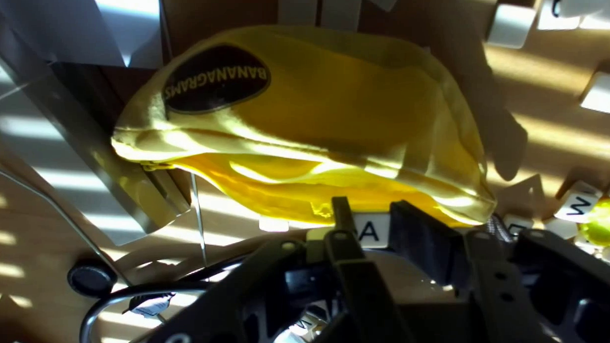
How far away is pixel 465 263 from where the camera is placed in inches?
4.10

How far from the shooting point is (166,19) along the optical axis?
0.185 metres

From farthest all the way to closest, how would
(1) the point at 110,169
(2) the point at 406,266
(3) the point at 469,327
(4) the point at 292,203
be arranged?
(2) the point at 406,266
(4) the point at 292,203
(1) the point at 110,169
(3) the point at 469,327

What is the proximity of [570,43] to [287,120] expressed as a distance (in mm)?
151

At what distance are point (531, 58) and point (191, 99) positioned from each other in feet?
0.561

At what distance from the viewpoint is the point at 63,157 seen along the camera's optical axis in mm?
171

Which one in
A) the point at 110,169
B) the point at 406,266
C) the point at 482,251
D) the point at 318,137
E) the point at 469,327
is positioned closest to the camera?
the point at 469,327

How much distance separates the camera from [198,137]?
0.161 m

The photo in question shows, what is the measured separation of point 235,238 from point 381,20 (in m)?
0.161

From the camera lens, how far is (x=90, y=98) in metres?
0.189

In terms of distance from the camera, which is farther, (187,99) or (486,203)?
(486,203)

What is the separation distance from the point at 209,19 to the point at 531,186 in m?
0.210

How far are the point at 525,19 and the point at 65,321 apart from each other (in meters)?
0.371

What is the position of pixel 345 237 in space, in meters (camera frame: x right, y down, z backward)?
(0.014, 0.023, -0.125)

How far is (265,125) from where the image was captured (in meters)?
0.155

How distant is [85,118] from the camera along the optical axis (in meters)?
0.178

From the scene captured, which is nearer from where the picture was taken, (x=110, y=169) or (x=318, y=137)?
(x=318, y=137)

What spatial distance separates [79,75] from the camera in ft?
0.620

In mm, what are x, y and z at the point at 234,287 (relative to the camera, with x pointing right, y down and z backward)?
(-19, 32, -99)

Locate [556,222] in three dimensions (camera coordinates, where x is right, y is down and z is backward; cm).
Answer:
(16.1, 3.2, -23.0)

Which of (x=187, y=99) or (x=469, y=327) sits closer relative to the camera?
(x=469, y=327)

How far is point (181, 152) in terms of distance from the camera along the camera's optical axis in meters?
0.169

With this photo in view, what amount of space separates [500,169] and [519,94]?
4.6 centimetres
